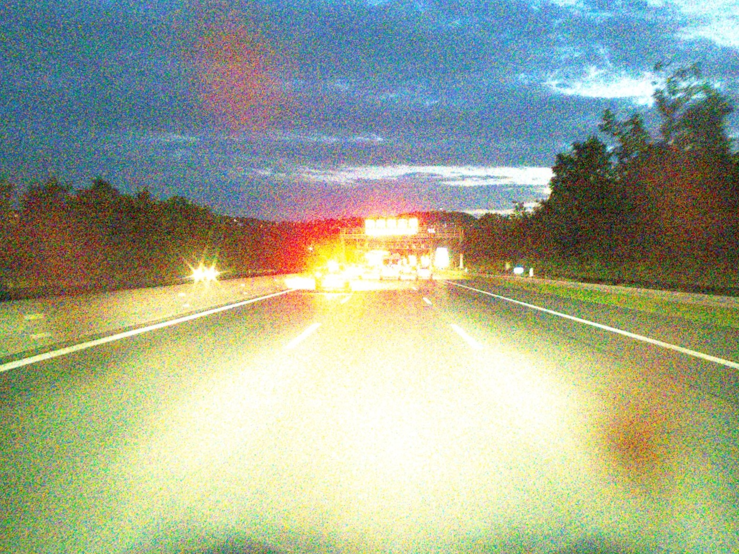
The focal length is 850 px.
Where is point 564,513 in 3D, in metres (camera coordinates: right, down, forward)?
(1.22, 1.41, 5.28)

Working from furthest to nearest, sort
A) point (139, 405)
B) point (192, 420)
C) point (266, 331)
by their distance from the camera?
point (266, 331) > point (139, 405) > point (192, 420)

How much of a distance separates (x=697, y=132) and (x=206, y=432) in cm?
3859

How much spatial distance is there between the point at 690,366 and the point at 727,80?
1203 inches

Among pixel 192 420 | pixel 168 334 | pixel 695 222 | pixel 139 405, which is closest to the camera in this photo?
pixel 192 420

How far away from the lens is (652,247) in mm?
43734

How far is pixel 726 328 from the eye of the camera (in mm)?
21095

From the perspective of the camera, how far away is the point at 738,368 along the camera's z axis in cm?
1280

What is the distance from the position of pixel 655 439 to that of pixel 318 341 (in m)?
9.95

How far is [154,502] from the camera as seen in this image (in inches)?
216

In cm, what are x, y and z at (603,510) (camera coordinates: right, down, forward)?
(146, 139, 526)

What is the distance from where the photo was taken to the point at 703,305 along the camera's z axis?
25.5 meters

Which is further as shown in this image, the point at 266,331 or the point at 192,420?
the point at 266,331

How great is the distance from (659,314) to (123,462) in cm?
2299

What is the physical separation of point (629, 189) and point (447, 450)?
44.1 metres

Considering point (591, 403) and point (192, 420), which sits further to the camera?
point (591, 403)

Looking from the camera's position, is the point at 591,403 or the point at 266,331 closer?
the point at 591,403

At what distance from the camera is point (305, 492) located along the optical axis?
18.9 ft

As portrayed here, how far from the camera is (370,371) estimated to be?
1214 centimetres

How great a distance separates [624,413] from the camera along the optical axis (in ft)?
29.1

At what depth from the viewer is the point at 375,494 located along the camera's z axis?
581 centimetres

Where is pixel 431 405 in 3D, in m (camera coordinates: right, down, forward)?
(0.69, 1.34, 9.29)

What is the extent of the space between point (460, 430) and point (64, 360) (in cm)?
748
